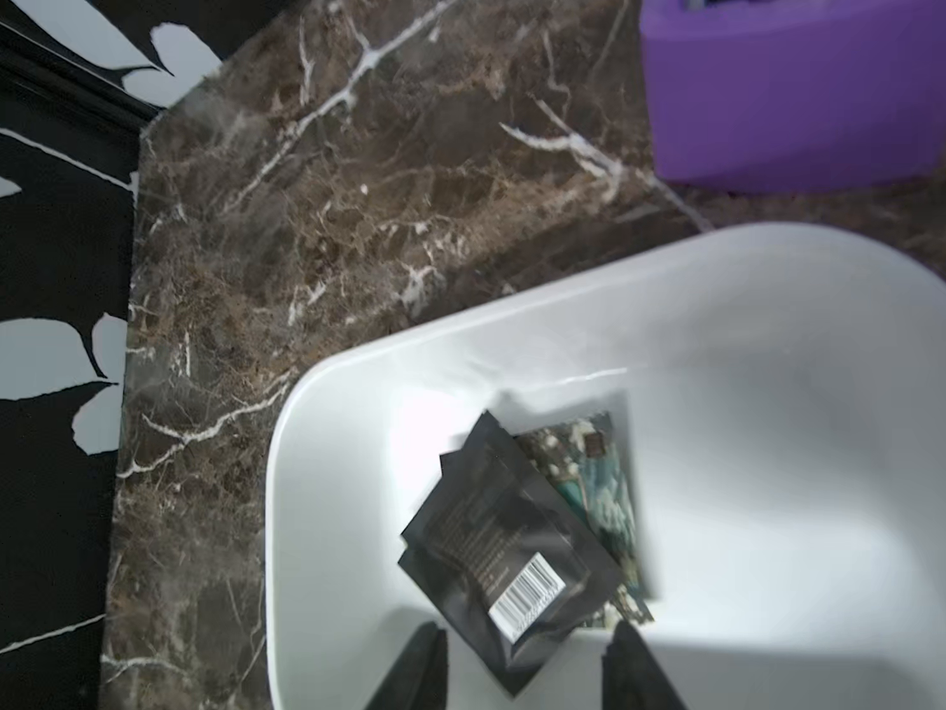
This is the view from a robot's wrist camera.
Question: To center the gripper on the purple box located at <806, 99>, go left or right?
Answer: right

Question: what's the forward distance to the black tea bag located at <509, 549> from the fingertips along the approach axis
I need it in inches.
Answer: 2.9

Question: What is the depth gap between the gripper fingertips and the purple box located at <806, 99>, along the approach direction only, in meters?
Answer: 0.084

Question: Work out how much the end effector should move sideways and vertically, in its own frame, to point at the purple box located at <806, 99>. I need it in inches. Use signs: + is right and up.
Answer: [3.2, 4.1]

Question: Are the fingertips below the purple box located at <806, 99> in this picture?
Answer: yes

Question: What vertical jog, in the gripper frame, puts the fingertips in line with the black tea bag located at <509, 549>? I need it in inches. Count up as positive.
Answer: -2.0

